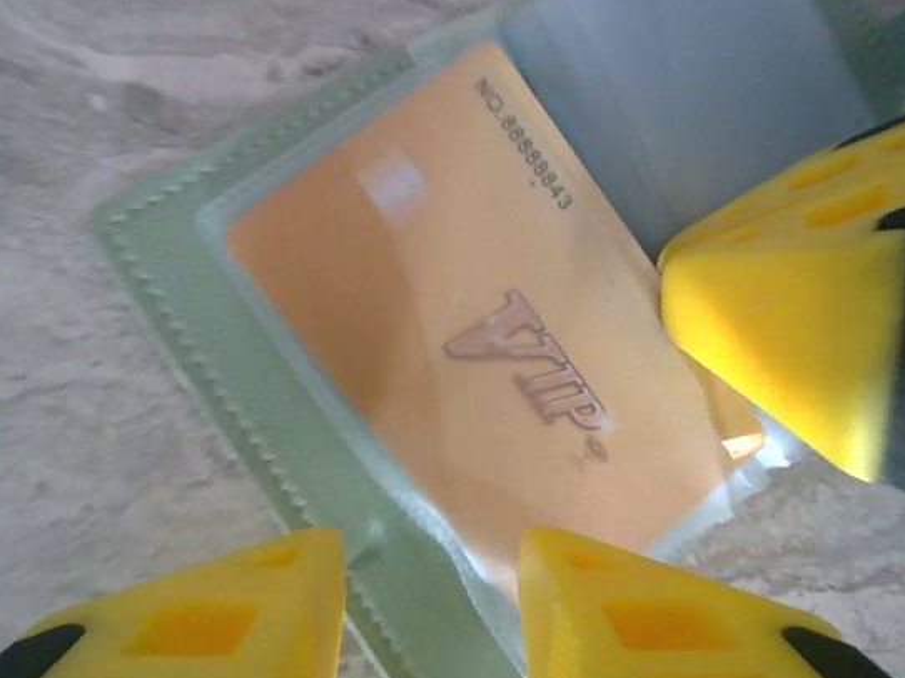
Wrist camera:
**Question:** For a person standing where the camera is and facing the same way, which hand, left or right, is farther from the card holder at (181, 268)?
**Answer:** Right.

**Question:** If the robot shifts sideways to the camera's right, does it go away from or toward the card holder at (181, 268)?
**Answer:** Away from.

